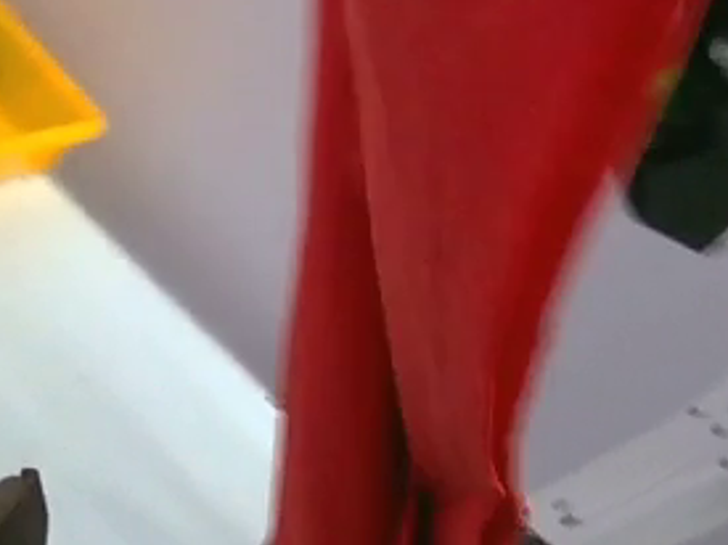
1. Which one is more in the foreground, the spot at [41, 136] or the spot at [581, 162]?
The spot at [581, 162]
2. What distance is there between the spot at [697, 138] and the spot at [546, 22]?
10.9 inches
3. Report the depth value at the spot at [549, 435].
36.0 inches
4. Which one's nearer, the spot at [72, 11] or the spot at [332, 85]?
The spot at [332, 85]
